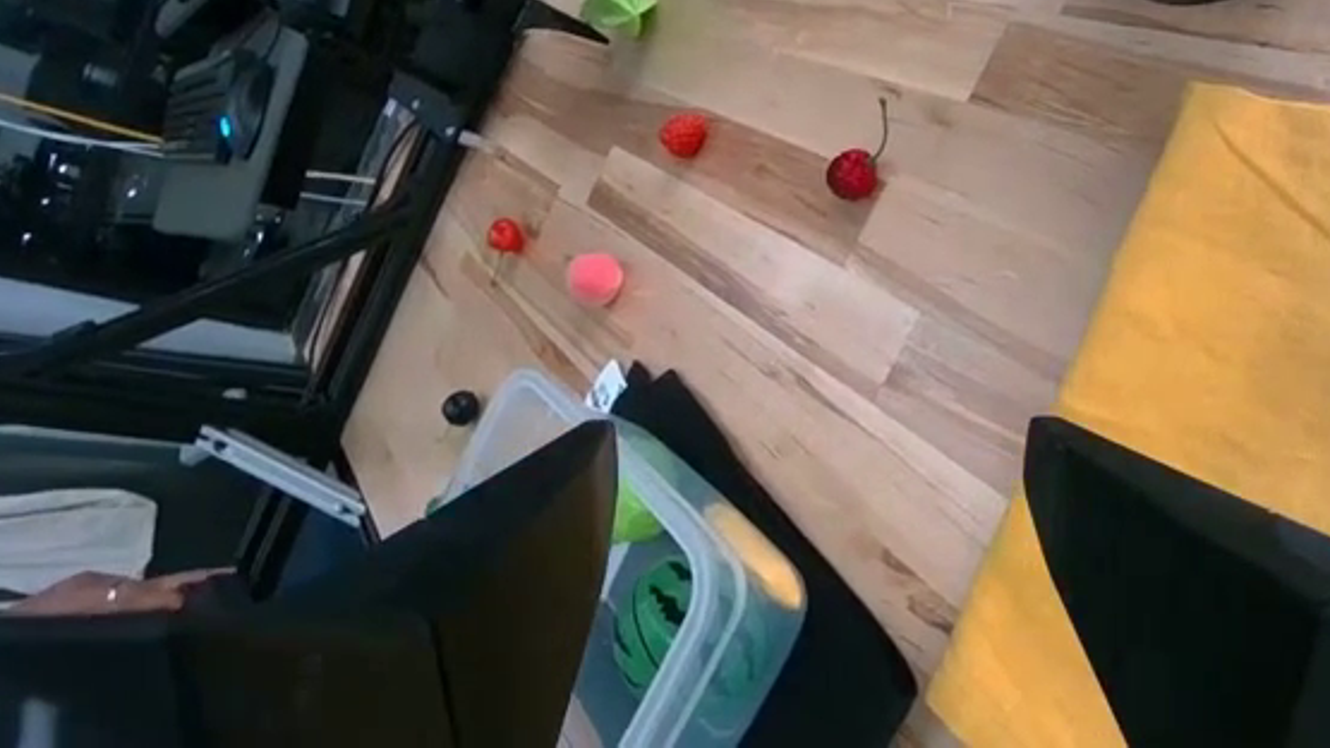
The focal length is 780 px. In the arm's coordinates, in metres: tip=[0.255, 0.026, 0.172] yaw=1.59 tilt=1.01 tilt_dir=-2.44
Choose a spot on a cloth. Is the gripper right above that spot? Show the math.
Cloth: at (1283, 317)
Going straight down, the gripper lands at: (1228, 534)
Gap right in the image ≈ 0.028 m
Gap up in the image ≈ 0.059 m
Image right, in the arm's axes = (cos(yaw), sin(yaw)) = (cos(1.59), sin(1.59)) = (-0.019, 1.000)
Image up, in the arm's axes = (-sin(yaw), cos(yaw)) = (-1.000, -0.019)
Move = gap right × image right + gap up × image up = 0.028 × (-0.019, 1.000) + 0.059 × (-1.000, -0.019) = (-0.060, 0.027) m
Target = tip + move = (0.255, 0.026) + (-0.060, 0.027) = (0.195, 0.053) m
Distance to move = √((-0.060)² + 0.027²) = 0.066 m
Lined up (within 0.02 m)? 0.066 ≥ 0.02, so no
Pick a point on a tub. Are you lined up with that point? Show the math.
Tub: at (672, 581)
Going straight down, the gripper lands at: (1228, 534)
Gap right in the image ≈ -0.175 m
Gap up in the image ≈ -0.011 m
Image right, in the arm's axes = (cos(yaw), sin(yaw)) = (cos(1.59), sin(1.59)) = (-0.019, 1.000)
Image up, in the arm's axes = (-sin(yaw), cos(yaw)) = (-1.000, -0.019)
Move = gap right × image right + gap up × image up = -0.175 × (-0.019, 1.000) + (-0.011) × (-1.000, -0.019) = (0.014, -0.175) m
Target = tip + move = (0.255, 0.026) + (0.014, -0.175) = (0.269, -0.149) m
Distance to move = √(0.014² + (-0.175)²) = 0.176 m
Lined up (within 0.02 m)? 0.176 ≥ 0.02, so no
